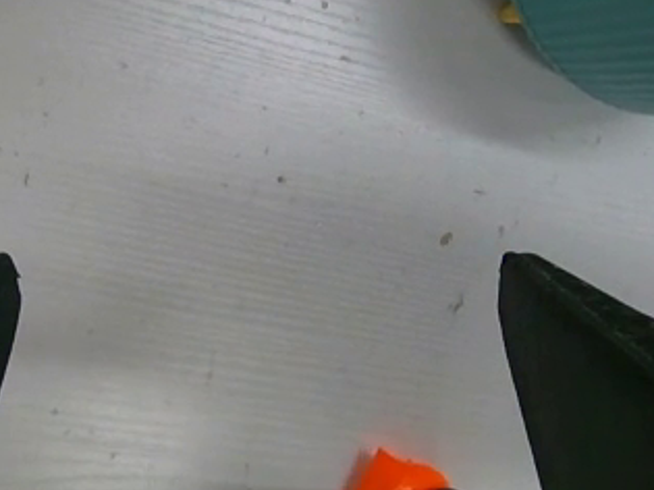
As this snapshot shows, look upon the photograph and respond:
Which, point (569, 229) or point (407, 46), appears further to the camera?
point (569, 229)

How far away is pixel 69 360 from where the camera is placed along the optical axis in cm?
26.3

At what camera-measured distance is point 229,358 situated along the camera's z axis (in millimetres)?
285

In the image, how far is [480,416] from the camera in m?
0.329

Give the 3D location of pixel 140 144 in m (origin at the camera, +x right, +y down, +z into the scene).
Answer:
(-0.061, -0.033, 0.261)

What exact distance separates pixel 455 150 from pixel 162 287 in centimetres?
12.0

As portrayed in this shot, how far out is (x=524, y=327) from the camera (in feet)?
0.454

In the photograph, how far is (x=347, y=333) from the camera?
30.1 centimetres

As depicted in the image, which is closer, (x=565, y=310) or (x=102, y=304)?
(x=565, y=310)

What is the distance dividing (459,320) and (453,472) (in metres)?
0.060

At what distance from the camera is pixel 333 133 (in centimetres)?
28.8

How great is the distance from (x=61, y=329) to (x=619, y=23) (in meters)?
0.198

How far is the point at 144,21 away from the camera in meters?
0.256

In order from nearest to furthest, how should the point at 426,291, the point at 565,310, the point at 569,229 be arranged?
the point at 565,310 < the point at 426,291 < the point at 569,229

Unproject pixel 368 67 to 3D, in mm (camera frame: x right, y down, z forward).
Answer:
(15, -64, 289)

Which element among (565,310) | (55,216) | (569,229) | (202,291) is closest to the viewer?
(565,310)

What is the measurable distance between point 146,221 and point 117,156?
23 mm

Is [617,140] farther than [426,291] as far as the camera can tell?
Yes

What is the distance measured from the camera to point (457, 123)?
0.306m

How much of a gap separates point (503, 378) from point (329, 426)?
2.98 inches

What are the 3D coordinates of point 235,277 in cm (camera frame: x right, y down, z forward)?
(-3.2, 1.1, 28.1)

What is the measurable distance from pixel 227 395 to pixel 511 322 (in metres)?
0.161

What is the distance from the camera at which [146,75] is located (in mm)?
259
